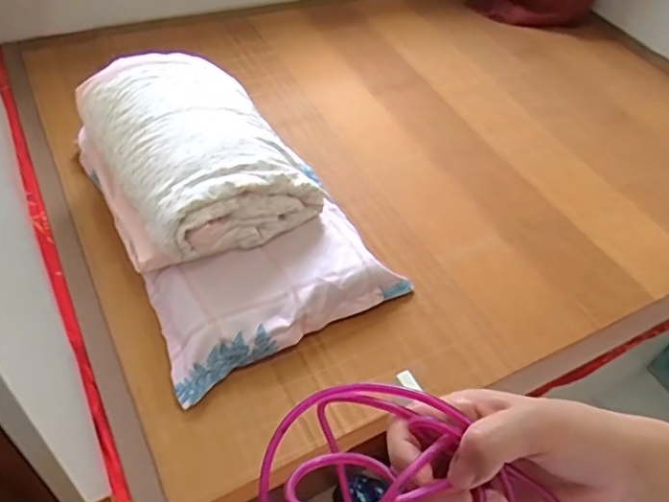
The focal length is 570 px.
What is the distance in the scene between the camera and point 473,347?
1.136 metres

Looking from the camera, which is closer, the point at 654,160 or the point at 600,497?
the point at 600,497

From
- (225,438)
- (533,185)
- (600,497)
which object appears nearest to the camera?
(600,497)

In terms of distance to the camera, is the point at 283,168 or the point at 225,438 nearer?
the point at 225,438

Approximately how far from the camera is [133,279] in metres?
1.172

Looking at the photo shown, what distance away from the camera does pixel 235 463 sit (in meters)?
0.934

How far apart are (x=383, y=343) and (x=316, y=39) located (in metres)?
1.209

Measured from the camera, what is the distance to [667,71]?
2127mm

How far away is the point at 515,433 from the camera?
10.47 inches

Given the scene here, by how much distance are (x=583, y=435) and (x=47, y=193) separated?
1.324m

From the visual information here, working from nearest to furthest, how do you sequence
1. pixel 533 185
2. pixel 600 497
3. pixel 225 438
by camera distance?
pixel 600 497 → pixel 225 438 → pixel 533 185

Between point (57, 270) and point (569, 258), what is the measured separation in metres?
1.107

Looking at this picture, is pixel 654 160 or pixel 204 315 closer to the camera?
pixel 204 315

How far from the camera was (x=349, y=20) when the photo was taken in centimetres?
213.1

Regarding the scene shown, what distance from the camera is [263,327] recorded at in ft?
3.395

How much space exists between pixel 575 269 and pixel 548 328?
0.186m

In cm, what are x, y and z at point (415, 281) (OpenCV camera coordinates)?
(17.4, 6.5, 123.3)

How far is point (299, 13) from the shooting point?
6.788ft

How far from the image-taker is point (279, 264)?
3.647ft

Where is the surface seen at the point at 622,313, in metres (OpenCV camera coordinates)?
(0.625, 0.136, 1.248)

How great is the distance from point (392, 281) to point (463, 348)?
0.637 feet

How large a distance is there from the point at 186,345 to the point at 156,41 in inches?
48.03

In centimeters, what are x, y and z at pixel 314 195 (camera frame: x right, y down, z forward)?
(-4.0, -11.3, 117.8)
